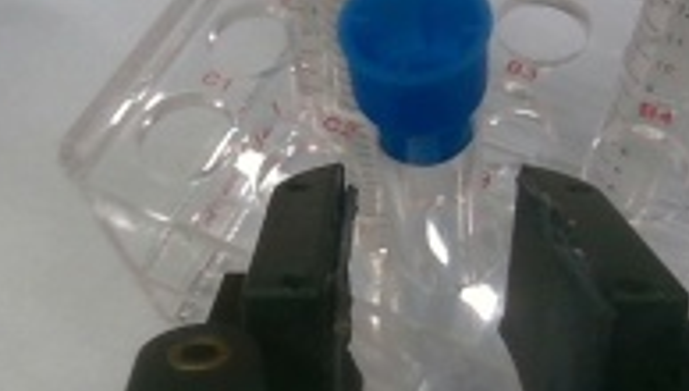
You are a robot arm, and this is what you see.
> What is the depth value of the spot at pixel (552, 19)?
14.3 centimetres
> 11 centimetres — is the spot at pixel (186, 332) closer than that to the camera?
yes
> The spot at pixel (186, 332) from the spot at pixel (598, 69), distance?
9.4 centimetres
